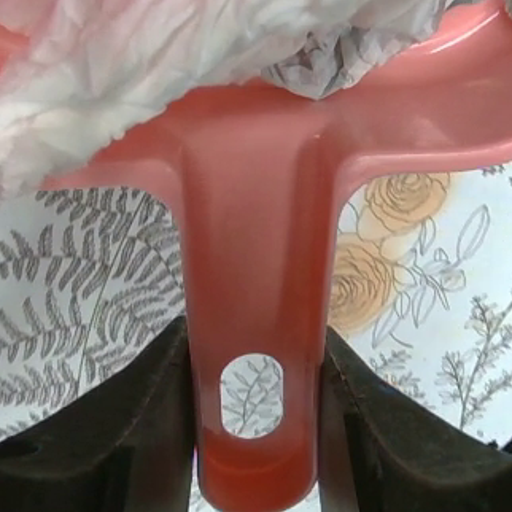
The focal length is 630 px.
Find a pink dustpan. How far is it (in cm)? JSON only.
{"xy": [253, 166], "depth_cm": 10.1}
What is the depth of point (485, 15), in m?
0.117
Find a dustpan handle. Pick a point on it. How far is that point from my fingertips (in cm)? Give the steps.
Where the fingertips would meet: pixel (255, 335), depth ≈ 14.9 cm
Dustpan handle: pixel (258, 218), depth ≈ 10.3 cm
Forward = object depth - fingertip depth = 10.3 - 14.9 = -4.6 cm
Right of the fingertips ≈ 0.1 cm
Down from the fingertips ≈ -2.5 cm
Total distance = √(forward² + right² + down²) = √((-4.6)² + 0.1² + (-2.5)²) = 5.2 cm
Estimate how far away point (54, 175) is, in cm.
8.8
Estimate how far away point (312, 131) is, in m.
0.101
